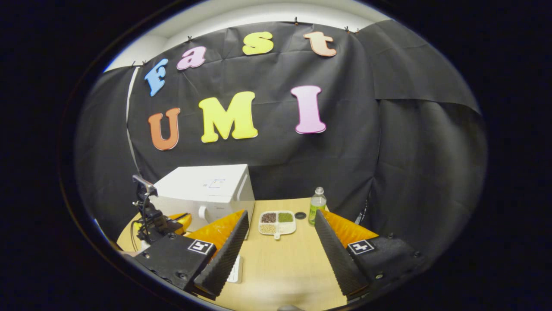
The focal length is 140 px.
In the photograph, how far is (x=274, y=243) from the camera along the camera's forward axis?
16.87 inches

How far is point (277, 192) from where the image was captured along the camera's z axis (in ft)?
2.79

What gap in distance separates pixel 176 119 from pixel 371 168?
1338mm

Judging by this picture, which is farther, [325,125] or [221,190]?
[325,125]

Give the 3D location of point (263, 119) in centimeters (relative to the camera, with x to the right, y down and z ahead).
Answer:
(-8.1, -24.0, 73.3)

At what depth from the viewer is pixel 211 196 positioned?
378mm

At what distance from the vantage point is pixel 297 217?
56.9cm

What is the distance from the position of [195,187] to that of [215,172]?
0.14m

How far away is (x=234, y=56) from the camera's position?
0.60 m

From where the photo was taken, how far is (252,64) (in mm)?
631

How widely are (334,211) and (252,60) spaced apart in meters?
1.29

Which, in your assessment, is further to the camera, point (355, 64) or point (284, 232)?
point (355, 64)

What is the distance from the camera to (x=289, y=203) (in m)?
0.68

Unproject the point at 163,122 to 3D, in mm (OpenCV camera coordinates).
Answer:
(-791, -285, 675)

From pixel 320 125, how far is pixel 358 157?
0.34 m

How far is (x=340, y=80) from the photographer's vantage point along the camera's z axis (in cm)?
63.7

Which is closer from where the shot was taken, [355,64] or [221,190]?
[221,190]

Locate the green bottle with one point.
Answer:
(317, 206)
